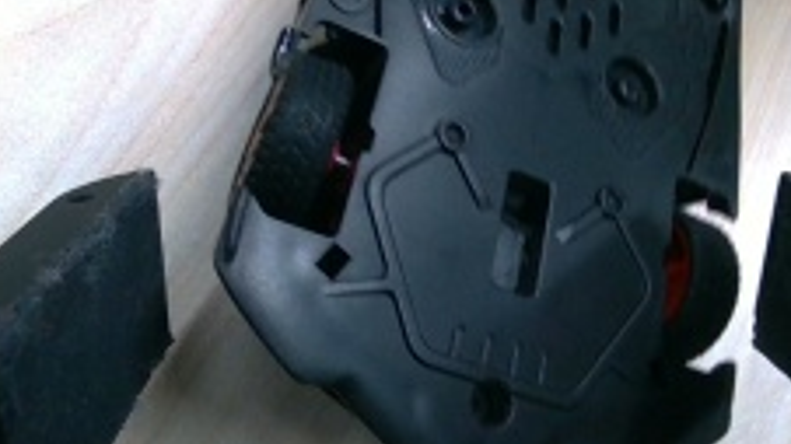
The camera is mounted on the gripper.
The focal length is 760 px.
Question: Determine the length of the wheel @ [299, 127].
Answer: 1.7 cm.

